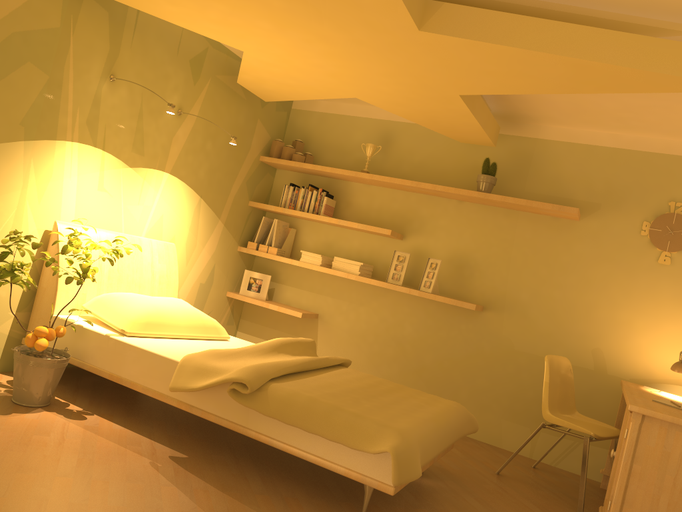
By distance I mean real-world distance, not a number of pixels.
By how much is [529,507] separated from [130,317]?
2.39 metres

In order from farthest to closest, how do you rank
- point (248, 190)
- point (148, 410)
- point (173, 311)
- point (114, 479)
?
point (248, 190)
point (173, 311)
point (148, 410)
point (114, 479)

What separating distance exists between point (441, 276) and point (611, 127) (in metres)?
1.61

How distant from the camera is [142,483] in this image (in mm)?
2347

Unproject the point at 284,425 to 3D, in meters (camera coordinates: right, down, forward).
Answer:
(-0.25, 0.75, 2.61)

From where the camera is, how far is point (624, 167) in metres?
4.18

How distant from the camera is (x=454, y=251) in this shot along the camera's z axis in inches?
182

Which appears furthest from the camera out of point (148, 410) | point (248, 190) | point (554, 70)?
point (248, 190)

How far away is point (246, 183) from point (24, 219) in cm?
204

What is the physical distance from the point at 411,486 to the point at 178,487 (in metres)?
1.25

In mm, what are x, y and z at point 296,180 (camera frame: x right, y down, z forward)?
(-394, -673, 5258)

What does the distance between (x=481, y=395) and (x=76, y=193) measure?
310 centimetres

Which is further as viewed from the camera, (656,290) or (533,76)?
(656,290)

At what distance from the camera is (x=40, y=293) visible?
333cm

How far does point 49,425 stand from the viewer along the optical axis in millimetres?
2708

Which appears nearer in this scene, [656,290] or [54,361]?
[54,361]

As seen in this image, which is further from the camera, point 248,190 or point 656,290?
point 248,190

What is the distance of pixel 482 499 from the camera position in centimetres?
311

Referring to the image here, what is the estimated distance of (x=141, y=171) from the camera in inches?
154

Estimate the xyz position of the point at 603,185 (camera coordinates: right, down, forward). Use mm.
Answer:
(1876, -503, 4227)

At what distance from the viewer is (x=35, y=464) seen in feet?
7.50

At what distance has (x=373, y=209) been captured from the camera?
4.93 meters

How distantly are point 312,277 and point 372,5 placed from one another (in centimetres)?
285
